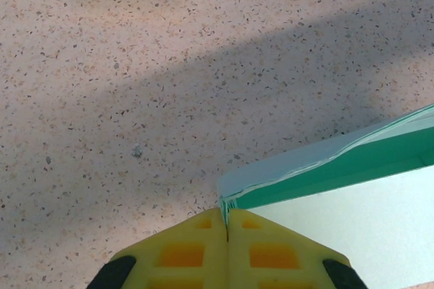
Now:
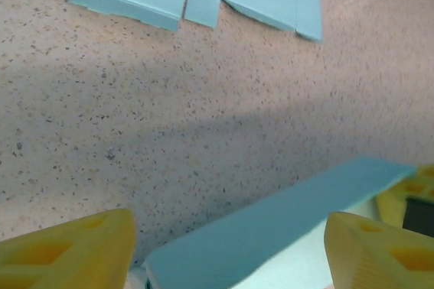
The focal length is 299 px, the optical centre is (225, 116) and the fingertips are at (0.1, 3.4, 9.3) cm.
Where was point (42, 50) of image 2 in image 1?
[51, 55]
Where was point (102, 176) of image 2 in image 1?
[133, 178]
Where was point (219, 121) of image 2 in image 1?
[257, 88]
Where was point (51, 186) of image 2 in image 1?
[84, 197]
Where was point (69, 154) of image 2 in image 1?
[95, 160]
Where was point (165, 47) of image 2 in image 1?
[178, 14]
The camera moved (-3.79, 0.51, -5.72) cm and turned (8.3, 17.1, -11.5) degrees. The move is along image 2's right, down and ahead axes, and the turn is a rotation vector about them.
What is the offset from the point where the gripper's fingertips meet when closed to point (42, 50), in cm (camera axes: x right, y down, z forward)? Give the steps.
In image 1: (51, 55)
Lens distortion: small
Corrected for the turn = (51, 55) rotated by (-8.3, -17.1, 11.5) degrees = (-72, 38)
Disparity in x = -72 - 42 = -114 px
Pixels from centre = -72 - 225 = -297 px
Depth = (focal length · move right - pixels from centre · move ahead) / disparity = (299 · (-3.79) - (-297) · (-5.72)) / (-114) = (-1133.21 - 1698.84) / (-114) = -2832.05 / (-114) = 24.8 cm
Right of the camera ≈ -15.4 cm
Down from the camera ≈ -5.5 cm
From the fingertips = (right, down, depth) - fingertips = (-15.4, -5.5, 24.8) - (0.1, 3.4, 9.3) = (-15.5, -8.9, 15.5) cm
Between the fingers? no
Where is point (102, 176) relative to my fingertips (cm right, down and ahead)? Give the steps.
In image 1: (133, 178)
Lens distortion: small
Corrected for the turn = (133, 178) rotated by (-8.3, -17.1, 11.5) degrees = (-3, 205)
Disparity in x = -3 - 102 = -105 px
Pixels from centre = -3 - 225 = -228 px
Depth = (focal length · move right - pixels from centre · move ahead) / disparity = (299 · (-3.79) - (-228) · (-5.72)) / (-105) = (-1133.21 - 1304.16) / (-105) = -2437.37 / (-105) = 23.2 cm
Right of the camera = (x - centre x) · depth / focal length = (102 - 225) · 23.2 / 299 = -9.5 cm
Down from the camera = (y - centre y) · depth / focal length = (176 - 116) · 23.2 / 299 = 4.7 cm
From the fingertips = (right, down, depth) - fingertips = (-9.5, 4.7, 23.2) - (0.1, 3.4, 9.3) = (-9.6, 1.3, 13.9) cm
Between the fingers? no
